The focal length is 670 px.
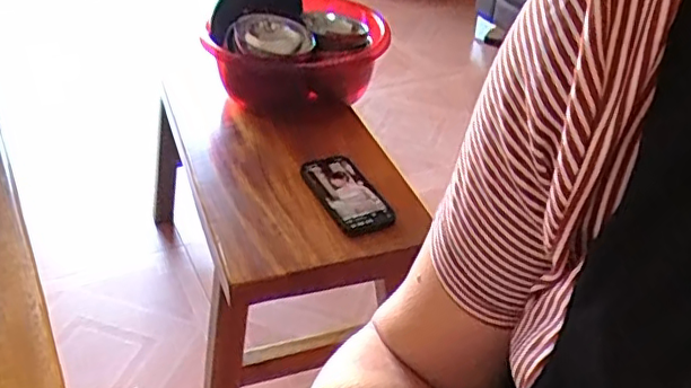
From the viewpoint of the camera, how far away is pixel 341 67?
107.5 centimetres

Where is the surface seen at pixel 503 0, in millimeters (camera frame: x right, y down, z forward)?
(596, -733, 2524)

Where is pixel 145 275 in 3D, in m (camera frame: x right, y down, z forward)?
(-0.439, 0.179, 1.460)

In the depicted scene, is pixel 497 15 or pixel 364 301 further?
pixel 497 15

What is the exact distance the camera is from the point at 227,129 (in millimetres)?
1103

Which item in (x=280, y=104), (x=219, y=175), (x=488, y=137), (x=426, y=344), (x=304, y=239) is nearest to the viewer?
(x=488, y=137)

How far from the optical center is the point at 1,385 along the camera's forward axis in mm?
359

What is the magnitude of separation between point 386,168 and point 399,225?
0.438 feet

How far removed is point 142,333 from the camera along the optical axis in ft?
4.29

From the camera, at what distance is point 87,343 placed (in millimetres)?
1276

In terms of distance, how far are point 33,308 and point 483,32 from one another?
8.411 ft

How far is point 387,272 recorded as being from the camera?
0.90m

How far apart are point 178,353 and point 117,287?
250 mm

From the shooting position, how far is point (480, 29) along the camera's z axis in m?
2.73

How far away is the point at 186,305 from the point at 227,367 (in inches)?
16.49

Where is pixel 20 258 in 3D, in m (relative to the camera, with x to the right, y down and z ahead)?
(-0.212, 0.042, 0.437)

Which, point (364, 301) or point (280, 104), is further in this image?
point (364, 301)

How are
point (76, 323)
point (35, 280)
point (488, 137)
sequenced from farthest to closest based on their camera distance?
point (76, 323), point (35, 280), point (488, 137)

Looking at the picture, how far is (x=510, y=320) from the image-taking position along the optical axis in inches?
12.87

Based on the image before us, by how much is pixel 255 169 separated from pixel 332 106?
7.27 inches

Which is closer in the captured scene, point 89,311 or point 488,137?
point 488,137

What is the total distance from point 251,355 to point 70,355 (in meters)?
0.42

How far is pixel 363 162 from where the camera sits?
1.03 metres
